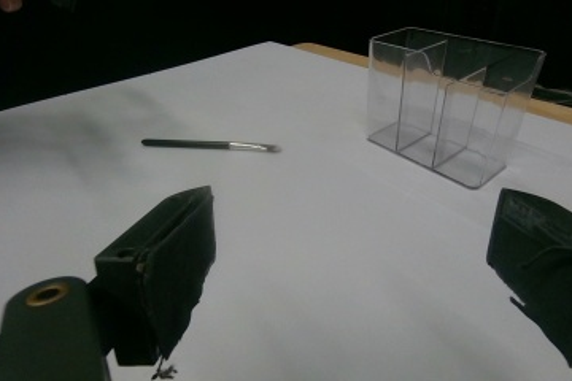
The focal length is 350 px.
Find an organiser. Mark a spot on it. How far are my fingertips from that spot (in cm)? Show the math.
Where the fingertips would meet: pixel (344, 210), depth ≈ 11.2 cm
Organiser: pixel (452, 83), depth ≈ 25.7 cm
Ahead = object depth − fingertip depth = 25.7 − 11.2 = 14.5 cm
Right of the fingertips ≈ 9.2 cm
Down from the fingertips ≈ -8.6 cm
Straight-line distance = √(ahead² + right² + down²) = √(14.5² + 9.2² + (-8.6)²) = 19.2 cm
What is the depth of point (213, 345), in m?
0.192
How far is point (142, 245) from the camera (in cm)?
6.7
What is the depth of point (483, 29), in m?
1.573
